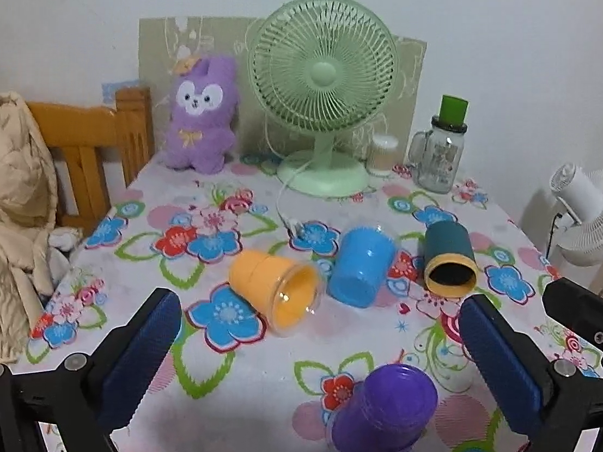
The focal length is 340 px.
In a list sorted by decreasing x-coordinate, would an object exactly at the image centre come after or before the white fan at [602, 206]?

After.

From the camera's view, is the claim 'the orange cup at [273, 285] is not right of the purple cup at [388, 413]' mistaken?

No.

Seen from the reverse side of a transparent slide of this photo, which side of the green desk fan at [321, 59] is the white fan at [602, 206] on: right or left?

Left.

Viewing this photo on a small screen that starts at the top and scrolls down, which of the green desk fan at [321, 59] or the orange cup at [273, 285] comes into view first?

The green desk fan.

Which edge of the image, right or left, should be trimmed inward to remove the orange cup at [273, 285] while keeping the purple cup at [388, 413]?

Left.

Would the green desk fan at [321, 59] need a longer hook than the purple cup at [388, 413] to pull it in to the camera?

Yes.

